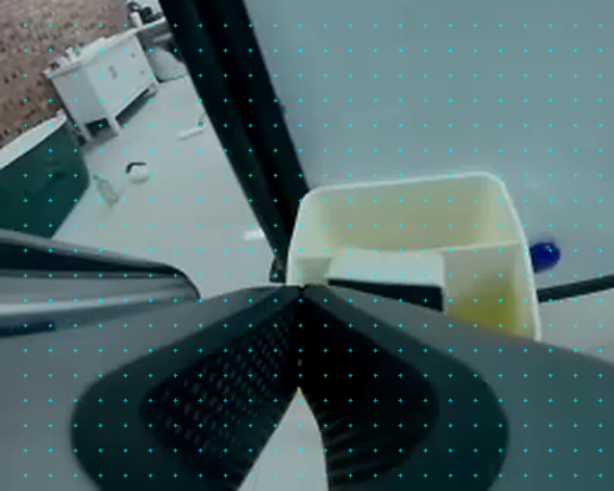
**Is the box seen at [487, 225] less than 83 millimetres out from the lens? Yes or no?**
No.

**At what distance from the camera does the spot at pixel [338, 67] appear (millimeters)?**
156

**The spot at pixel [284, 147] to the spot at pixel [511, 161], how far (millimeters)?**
131

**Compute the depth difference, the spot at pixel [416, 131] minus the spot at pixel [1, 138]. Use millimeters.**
-1954

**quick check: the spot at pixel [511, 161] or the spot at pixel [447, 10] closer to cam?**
spot at pixel [447, 10]

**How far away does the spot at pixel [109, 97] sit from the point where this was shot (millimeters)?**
2727

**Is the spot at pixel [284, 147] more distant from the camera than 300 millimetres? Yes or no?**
No.

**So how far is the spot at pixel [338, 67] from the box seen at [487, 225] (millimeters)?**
130

